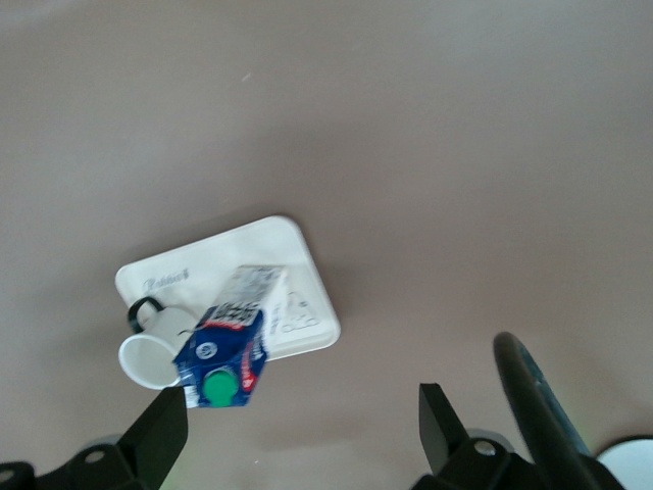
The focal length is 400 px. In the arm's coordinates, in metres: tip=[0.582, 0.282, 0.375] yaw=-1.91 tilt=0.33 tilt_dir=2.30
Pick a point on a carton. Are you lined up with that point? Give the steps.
Carton: pixel (233, 342)
Going straight down, the gripper lands at: (364, 179)
Offset right in the image ≈ -0.123 m
Offset up in the image ≈ -0.136 m
Image right, in the arm's axes = (cos(yaw), sin(yaw)) = (cos(-1.91), sin(-1.91)) = (-0.333, -0.943)
Image up, in the arm's axes = (-sin(yaw), cos(yaw)) = (0.943, -0.333)
Move = offset right * image right + offset up * image up = -0.123 * (-0.333, -0.943) + (-0.136) * (0.943, -0.333) = (-0.087, 0.161) m
New position = tip + move = (0.582, 0.282) + (-0.087, 0.161) = (0.495, 0.443) m
Length of the move = sqrt((-0.087)^2 + 0.161^2) = 0.183 m
Lined up (within 0.02 m)? 0.183 >= 0.02, so no
